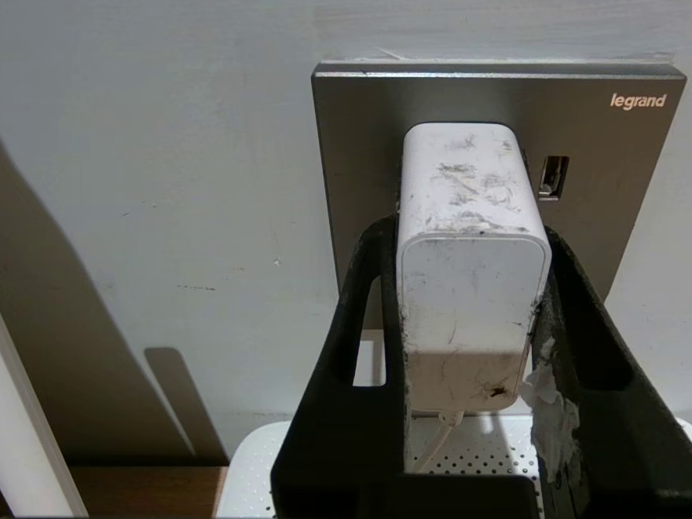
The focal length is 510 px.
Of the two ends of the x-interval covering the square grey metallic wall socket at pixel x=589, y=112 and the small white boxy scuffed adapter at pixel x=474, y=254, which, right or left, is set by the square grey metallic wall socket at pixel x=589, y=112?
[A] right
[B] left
A
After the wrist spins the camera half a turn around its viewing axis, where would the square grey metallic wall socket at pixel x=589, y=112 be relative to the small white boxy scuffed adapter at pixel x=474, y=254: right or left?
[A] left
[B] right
A
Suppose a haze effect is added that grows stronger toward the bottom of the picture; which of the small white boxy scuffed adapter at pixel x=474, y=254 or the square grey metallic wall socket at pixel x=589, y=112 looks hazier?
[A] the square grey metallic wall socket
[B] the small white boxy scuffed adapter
B
